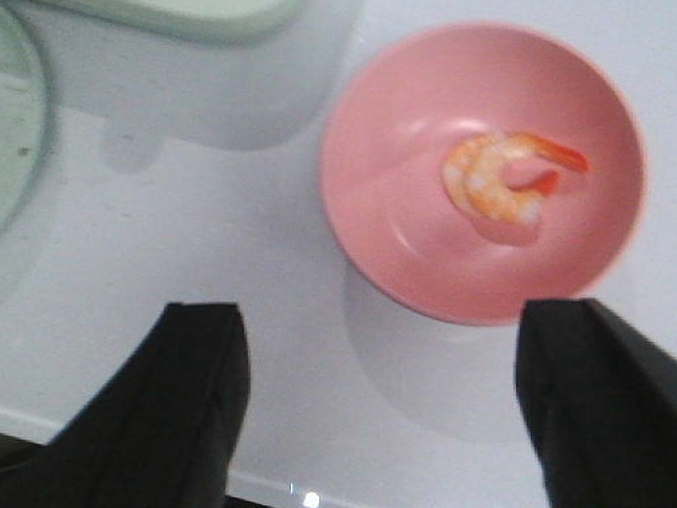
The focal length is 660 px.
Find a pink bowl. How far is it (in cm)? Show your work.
Position in the image: (459, 81)
Edge pixels: (336, 237), (624, 106)
Span in the image = sqrt((624 - 336)^2 + (237 - 106)^2) = 316 px
Actual span ≈ 13.5 cm
Distance from the camera = focal length * actual span / span in the image = 660 * 13.5 / 316 = 28.2 cm
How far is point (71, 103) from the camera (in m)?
0.34
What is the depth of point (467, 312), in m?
0.26
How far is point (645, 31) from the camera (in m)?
0.36
